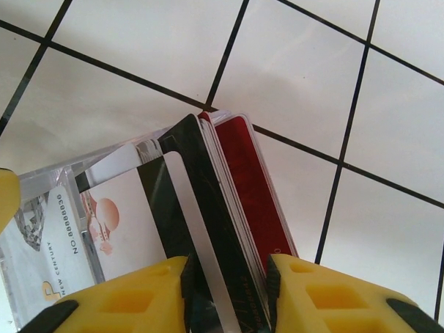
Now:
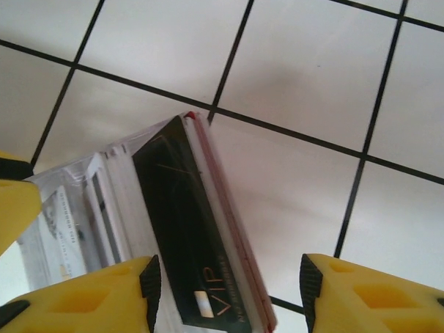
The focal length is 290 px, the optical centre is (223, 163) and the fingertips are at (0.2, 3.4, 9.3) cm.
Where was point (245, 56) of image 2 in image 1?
[239, 59]
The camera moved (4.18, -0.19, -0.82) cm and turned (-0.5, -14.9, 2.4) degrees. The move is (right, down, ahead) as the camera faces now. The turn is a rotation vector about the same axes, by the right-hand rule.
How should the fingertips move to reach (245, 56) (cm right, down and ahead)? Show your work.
Same point in image 1: (239, 59)
Lens distortion: small
Without the rotation = (239, 59) rotated by (0.5, 14.9, -2.4) degrees = (313, 49)
Parallax in x = 313 - 245 = 68 px
Pixels from centre = 313 - 223 = 90 px
Depth = (focal length * move right - pixels from centre * move ahead) / parallax = (290 * 4.18 - 90 * (-0.82)) / 68 = (1212.2 - (-73.8)) / 68 = 1286 / 68 = 18.9 cm
Right of the camera = (x - centre x) * depth / focal length = (245 - 223) * 18.9 / 290 = 1.4 cm
Down from the camera = (y - centre y) * depth / focal length = (56 - 163) * 18.9 / 290 = -7.0 cm
Offset = (right, down, depth) - fingertips = (1.4, -7.0, 18.9) - (0.2, 3.4, 9.3) = (1.2, -10.4, 9.6) cm
Would the fingertips close on that exact spot? no
